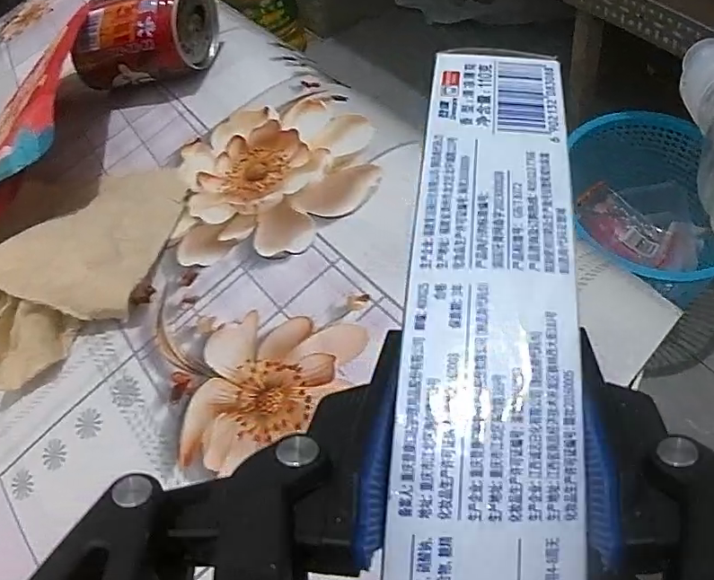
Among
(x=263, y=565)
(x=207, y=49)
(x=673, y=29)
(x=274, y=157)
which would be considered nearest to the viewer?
(x=263, y=565)

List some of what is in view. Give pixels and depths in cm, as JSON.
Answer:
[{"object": "basket", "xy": [633, 194], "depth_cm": 63.6}, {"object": "red can", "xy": [144, 46], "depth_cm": 29.4}, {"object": "red wrapper", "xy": [19, 123], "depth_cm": 23.6}, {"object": "floral table", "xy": [74, 419], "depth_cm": 21.9}, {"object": "long white toothpaste box", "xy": [490, 330], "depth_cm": 9.6}, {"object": "brown paper", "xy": [65, 267], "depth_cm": 23.3}]

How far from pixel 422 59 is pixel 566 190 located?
1.009m

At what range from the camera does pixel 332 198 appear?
0.252 metres

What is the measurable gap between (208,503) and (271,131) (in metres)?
0.237

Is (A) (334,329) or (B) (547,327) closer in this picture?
(B) (547,327)

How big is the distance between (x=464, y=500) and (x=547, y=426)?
0.061 ft

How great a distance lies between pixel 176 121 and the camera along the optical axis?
0.312 meters

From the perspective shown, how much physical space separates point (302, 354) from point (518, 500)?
14.2 centimetres

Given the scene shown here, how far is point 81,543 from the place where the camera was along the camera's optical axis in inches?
2.62

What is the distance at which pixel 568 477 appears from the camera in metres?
0.083

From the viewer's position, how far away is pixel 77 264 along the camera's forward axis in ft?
0.771

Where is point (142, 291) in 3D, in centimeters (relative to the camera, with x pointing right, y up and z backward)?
(-10.2, -0.3, -24.9)

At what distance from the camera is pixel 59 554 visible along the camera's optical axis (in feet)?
0.212

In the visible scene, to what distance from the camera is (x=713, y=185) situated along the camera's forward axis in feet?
0.515

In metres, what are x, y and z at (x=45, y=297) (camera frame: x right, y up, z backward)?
(-0.146, -0.008, -0.228)

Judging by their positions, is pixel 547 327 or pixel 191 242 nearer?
pixel 547 327

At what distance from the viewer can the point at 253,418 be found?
20.6 cm
